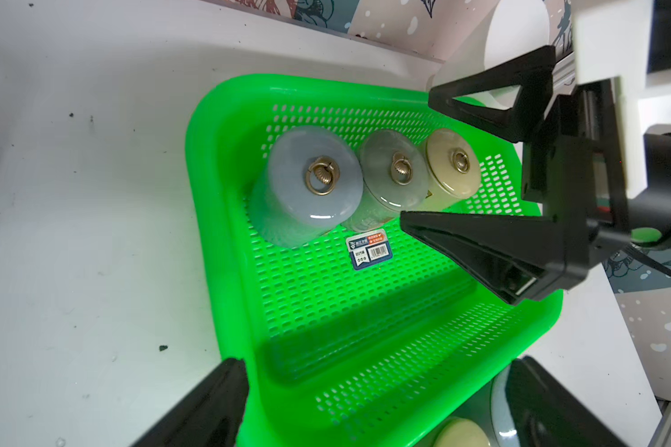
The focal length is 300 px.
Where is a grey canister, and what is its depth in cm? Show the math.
Position in the image: (313, 177)
Edge pixels: (264, 169), (353, 212)
Size in the image = √((353 − 264)² + (212 − 169)²) = 99 px
Actual size ≈ 7.1 cm
Distance from the camera = focal length × actual size / size in the image = 300 × 7.1 / 99 = 21.5 cm
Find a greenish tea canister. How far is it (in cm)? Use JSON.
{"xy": [394, 173], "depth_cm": 26.7}
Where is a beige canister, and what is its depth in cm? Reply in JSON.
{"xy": [452, 162], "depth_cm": 31.7}
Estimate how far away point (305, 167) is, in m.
0.224
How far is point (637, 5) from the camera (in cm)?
8.3
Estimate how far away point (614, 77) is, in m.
0.099
